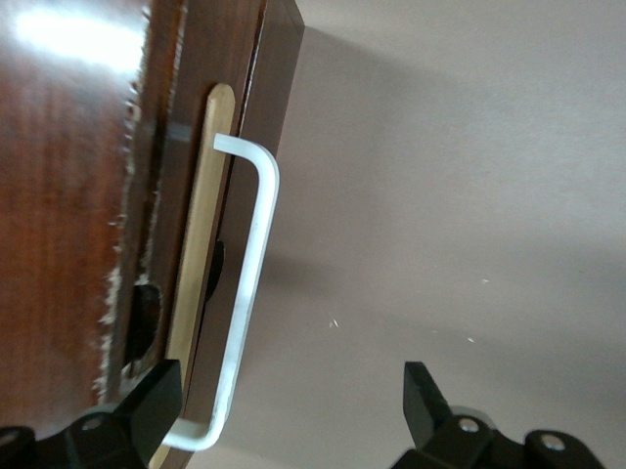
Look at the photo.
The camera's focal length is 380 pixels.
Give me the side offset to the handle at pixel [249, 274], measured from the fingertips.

left: 0.8 inches

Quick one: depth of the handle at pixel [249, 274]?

6.9 inches

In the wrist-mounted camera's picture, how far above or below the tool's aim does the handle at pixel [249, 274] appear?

up: 1.8 inches

